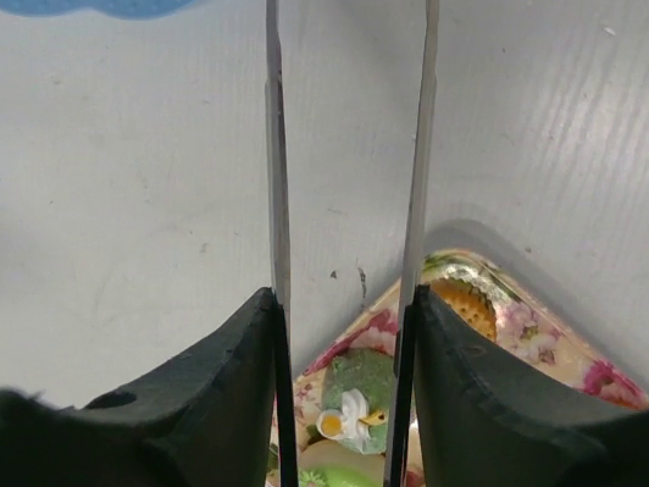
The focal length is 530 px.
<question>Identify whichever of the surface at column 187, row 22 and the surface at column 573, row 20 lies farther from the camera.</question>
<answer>surface at column 187, row 22</answer>
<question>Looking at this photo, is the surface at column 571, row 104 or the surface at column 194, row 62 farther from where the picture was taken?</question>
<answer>surface at column 194, row 62</answer>
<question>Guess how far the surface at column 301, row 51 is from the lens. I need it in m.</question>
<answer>0.246</answer>
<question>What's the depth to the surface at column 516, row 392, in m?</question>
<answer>0.076</answer>
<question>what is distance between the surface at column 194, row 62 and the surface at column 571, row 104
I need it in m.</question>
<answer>0.179</answer>
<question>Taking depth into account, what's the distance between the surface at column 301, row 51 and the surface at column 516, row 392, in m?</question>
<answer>0.207</answer>
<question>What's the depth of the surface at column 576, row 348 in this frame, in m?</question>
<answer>0.254</answer>
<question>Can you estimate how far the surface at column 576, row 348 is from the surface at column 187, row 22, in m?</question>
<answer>0.249</answer>
